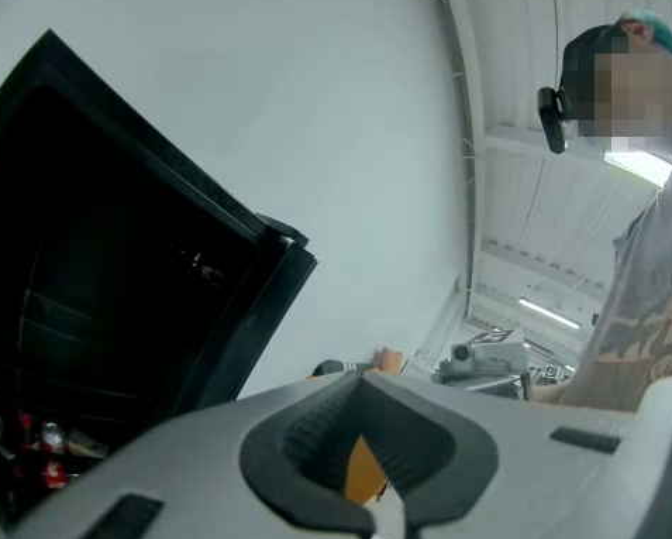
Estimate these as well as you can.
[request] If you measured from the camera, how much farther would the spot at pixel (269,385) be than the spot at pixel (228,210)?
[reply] 32.0 inches behind.
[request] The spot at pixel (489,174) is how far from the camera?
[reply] I'd say 65.2 inches.
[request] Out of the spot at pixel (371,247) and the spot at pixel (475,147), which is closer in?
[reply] The nearer one is the spot at pixel (371,247).
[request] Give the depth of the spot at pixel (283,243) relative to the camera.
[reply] Approximately 10.7 inches.
